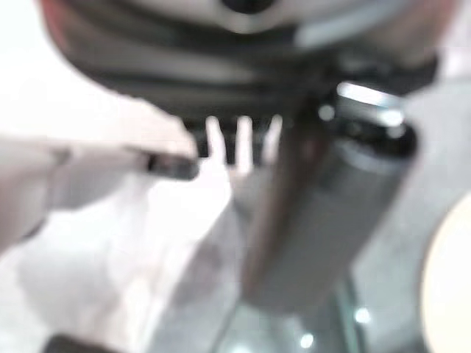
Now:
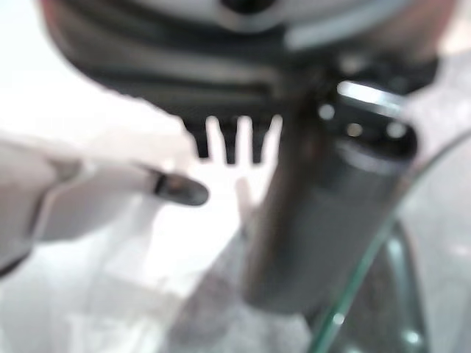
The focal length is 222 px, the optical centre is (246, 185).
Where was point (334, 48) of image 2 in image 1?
on the gripper
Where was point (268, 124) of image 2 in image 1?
on the gripper
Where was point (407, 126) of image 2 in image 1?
on the gripper
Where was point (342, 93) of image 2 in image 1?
on the gripper
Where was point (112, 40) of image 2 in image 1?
on the gripper
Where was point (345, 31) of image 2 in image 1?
on the gripper
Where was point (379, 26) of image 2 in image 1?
on the gripper
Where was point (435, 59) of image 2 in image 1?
on the gripper
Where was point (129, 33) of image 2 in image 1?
on the gripper
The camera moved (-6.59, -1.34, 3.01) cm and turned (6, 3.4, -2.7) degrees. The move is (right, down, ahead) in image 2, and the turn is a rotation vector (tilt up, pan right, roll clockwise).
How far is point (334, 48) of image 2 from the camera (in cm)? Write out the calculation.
In image 1: it moves with the camera, so can't triangulate
Depth by eye ≈ 4.4 cm
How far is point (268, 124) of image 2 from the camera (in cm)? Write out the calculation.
In image 1: it moves with the camera, so can't triangulate
Depth by eye ≈ 12.5 cm
